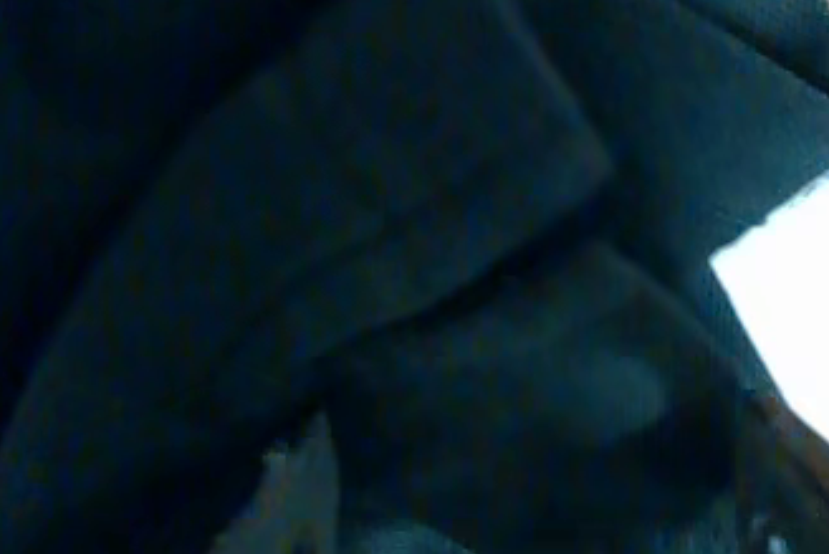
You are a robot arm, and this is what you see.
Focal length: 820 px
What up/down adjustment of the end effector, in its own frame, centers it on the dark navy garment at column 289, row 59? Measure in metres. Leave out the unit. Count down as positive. -0.045
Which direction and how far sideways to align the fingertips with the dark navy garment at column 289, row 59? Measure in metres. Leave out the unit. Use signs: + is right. -0.025
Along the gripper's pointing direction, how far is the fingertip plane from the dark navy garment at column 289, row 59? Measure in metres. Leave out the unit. 0.011
